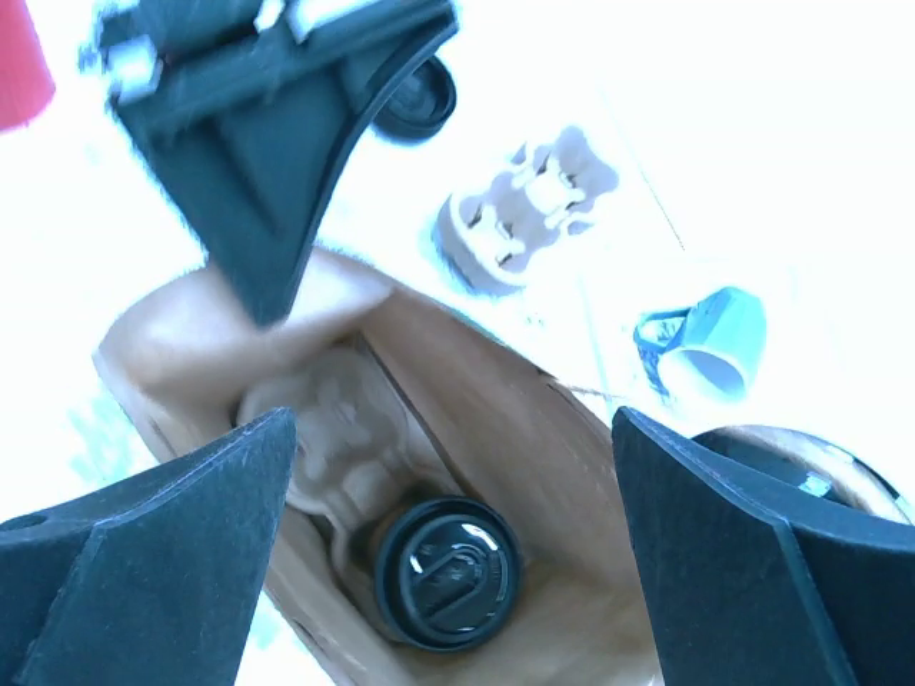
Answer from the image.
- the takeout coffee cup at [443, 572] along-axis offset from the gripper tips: 1.4 in
